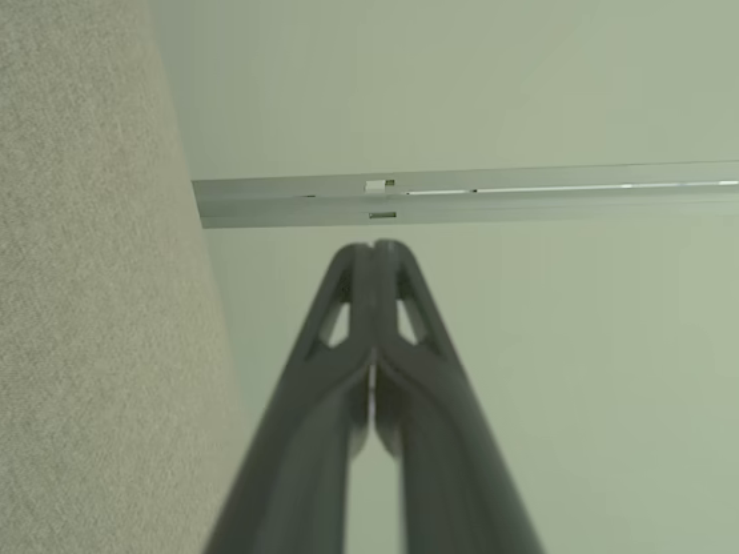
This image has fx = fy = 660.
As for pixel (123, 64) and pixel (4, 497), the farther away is pixel (123, 64).
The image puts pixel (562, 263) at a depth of 34.3 inches.
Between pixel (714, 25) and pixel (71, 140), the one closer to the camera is pixel (71, 140).
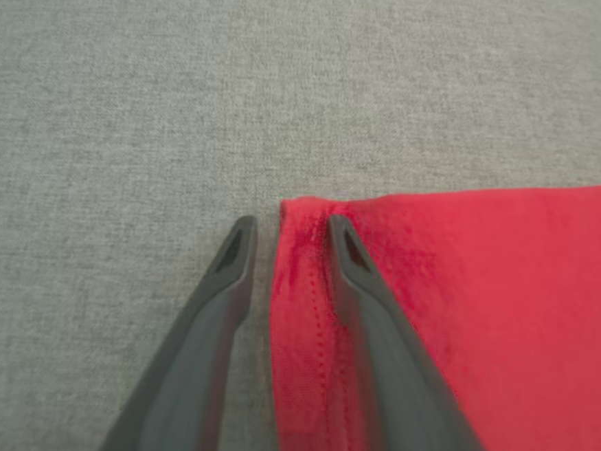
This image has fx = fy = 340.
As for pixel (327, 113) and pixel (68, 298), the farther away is pixel (327, 113).
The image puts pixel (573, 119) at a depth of 5.2 inches.
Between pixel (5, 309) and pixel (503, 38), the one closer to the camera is pixel (5, 309).
